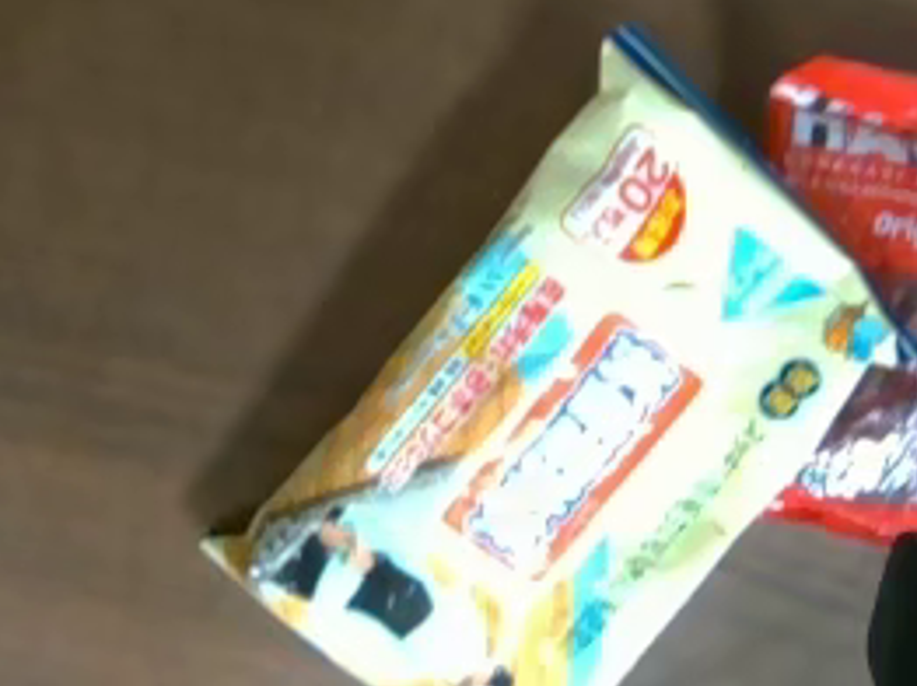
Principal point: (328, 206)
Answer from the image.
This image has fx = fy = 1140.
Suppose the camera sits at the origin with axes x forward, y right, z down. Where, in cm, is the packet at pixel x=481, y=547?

(34.8, 4.7, 10.5)

